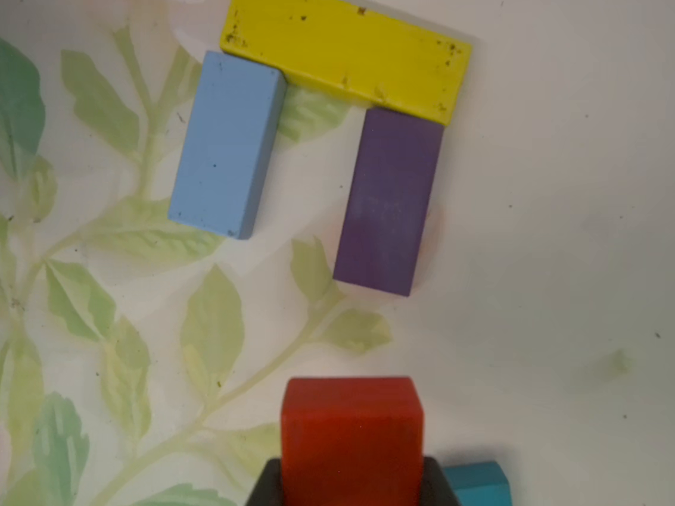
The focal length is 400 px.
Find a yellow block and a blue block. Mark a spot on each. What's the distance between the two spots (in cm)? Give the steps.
Yellow block: at (346, 51), depth ≈ 15.1 cm
Blue block: at (231, 130), depth ≈ 15.3 cm
Difference across the image ≈ 5.2 cm
Depth difference = 15.3 - 15.1 = 0.2 cm
Distance = √(difference across the image² + depth difference²) = √(5.2² + 0.2²) = 5.2 cm
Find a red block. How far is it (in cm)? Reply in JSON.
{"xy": [350, 420], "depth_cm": 8.8}
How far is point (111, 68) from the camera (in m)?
0.168
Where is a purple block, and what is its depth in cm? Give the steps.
Position in the image: (398, 155)
Edges: (350, 192), (427, 208)
Size in the image = √((427 - 350)² + (208 - 192)²) = 79 px
Actual size ≈ 3.0 cm
Depth = focal length · actual size / size in the image = 400 · 3.0 / 79 = 15.2 cm
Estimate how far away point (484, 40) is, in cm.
16.4
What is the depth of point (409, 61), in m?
0.151
